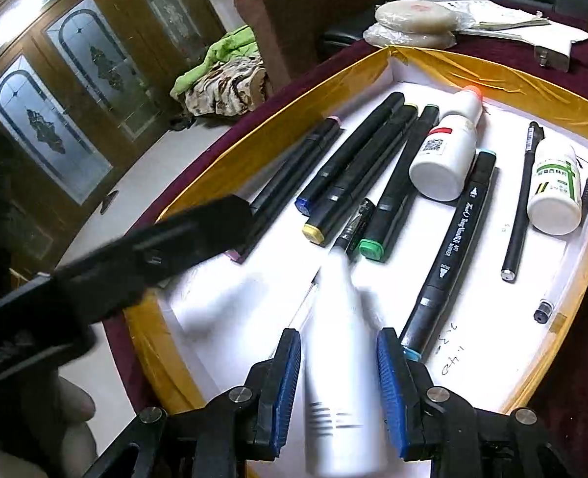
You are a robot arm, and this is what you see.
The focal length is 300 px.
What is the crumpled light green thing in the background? Cloth
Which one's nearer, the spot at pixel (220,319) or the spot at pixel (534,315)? The spot at pixel (534,315).
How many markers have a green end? One marker has a green end.
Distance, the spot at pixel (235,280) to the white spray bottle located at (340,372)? 0.119 m.
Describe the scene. A black gripper reaches over an open box with a white inside and yellowish edges, with a blurry white object between its fingers. Dark pens and small white containers lie in the box, which sits on a dark maroon surface. Behind it are a pale floor and brown doors with patterned panels.
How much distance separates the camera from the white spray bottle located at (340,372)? 0.089 m.
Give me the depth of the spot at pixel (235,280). 0.194 m.
